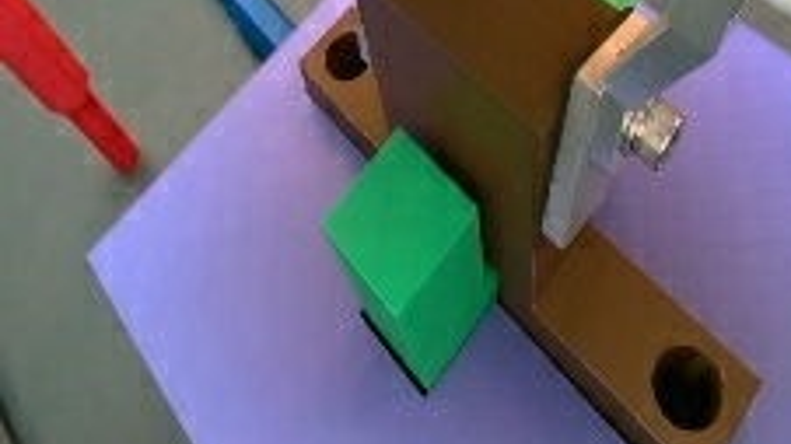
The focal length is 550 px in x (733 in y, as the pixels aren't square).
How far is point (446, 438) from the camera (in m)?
0.177
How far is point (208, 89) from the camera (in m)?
0.314
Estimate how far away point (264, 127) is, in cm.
23.0
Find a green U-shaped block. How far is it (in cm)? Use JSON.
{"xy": [407, 235], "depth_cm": 14.3}
